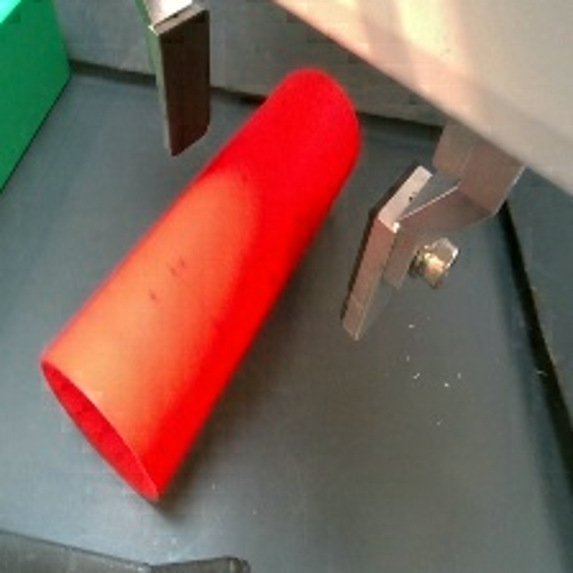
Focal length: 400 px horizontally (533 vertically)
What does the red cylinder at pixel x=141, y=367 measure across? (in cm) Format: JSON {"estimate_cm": 4.8}
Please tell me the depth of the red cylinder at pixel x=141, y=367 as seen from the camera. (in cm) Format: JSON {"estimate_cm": 11.5}
